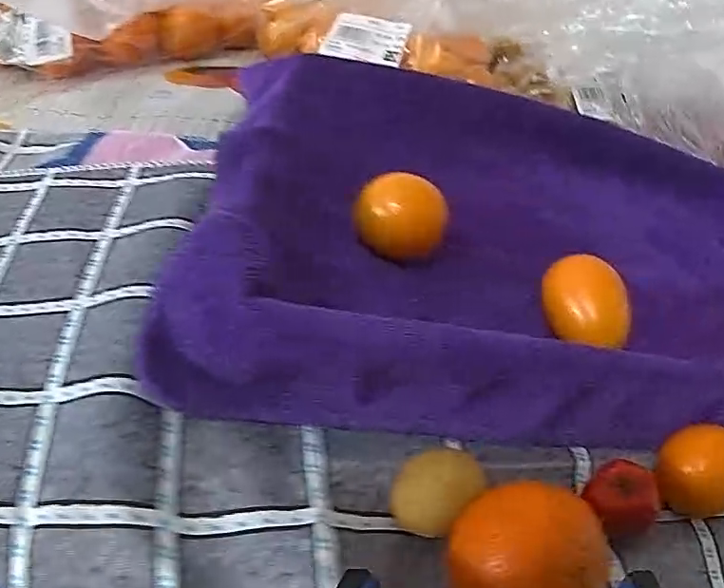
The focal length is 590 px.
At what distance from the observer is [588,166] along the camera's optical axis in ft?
1.064

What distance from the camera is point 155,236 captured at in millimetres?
210

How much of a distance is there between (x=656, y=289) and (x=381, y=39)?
23.7 centimetres

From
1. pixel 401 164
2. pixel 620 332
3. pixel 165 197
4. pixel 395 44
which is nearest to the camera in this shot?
pixel 620 332

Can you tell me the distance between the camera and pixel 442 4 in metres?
0.357

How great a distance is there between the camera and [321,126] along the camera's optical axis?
26.9 centimetres

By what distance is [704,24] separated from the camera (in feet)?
1.057

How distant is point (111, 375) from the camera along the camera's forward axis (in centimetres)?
16.0

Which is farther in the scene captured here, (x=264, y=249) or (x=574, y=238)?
(x=574, y=238)

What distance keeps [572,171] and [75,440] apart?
0.946 feet

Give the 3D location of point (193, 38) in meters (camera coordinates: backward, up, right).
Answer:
(-0.362, 0.177, -0.121)

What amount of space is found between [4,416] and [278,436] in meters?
0.085

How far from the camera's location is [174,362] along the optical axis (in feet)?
0.507

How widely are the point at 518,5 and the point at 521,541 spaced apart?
37.8 cm

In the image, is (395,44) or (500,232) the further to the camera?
(395,44)

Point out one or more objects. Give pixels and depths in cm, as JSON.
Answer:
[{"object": "large orange", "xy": [526, 564], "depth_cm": 11.1}, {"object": "purple towel tray", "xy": [511, 394], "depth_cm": 15.9}, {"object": "checked blanket", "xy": [35, 307], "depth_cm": 18.2}]

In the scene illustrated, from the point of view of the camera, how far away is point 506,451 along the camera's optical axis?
6.58 inches

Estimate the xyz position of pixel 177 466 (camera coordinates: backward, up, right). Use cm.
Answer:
(-14.8, -4.3, -5.1)
